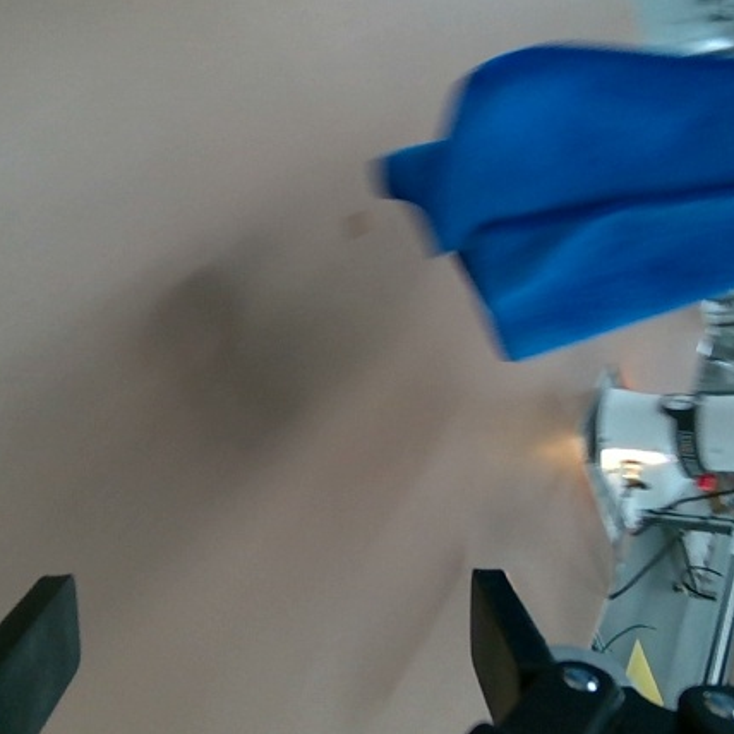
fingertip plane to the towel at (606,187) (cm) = 17.5
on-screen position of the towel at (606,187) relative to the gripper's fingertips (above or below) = above
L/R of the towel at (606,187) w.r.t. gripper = right
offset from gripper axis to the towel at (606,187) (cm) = 15.2 to the right / 11.9 up
